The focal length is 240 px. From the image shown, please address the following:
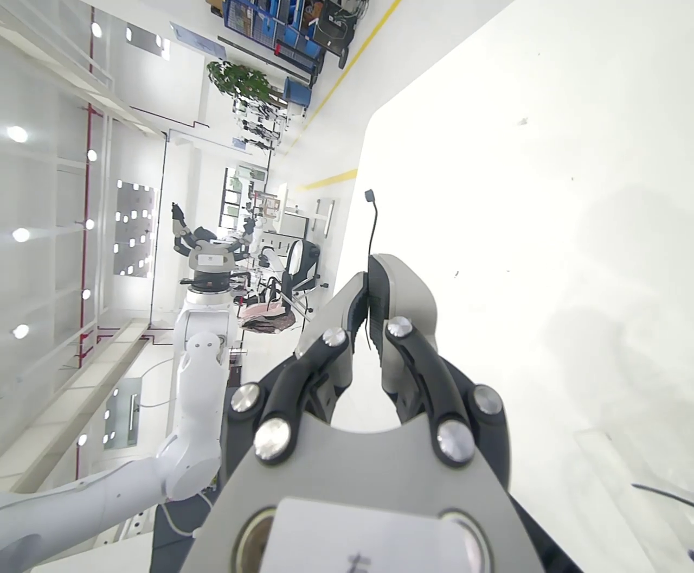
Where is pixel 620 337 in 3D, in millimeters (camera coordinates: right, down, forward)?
(207, 57, 198)

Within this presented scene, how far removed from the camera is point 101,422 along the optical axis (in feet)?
15.26

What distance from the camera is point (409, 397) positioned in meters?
0.08

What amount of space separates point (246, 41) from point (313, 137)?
1.78 metres

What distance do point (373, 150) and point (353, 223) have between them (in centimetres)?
20.7

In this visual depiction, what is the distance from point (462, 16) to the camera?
1.41m

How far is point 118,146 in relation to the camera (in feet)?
18.20

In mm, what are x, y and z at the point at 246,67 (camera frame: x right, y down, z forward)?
(-2176, -3612, 4349)

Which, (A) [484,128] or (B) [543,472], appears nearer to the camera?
(B) [543,472]

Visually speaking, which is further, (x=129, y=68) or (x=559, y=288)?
(x=129, y=68)

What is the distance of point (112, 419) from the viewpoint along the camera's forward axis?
4755 millimetres

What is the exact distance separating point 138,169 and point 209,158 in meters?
1.52

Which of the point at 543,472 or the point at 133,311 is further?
the point at 133,311

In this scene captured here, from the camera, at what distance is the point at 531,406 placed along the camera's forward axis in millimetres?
248

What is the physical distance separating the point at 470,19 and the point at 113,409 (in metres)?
7.81

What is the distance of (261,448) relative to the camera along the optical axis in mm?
54

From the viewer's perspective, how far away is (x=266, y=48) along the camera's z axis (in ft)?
13.21

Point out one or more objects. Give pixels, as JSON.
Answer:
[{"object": "zip tie", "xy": [374, 223]}]
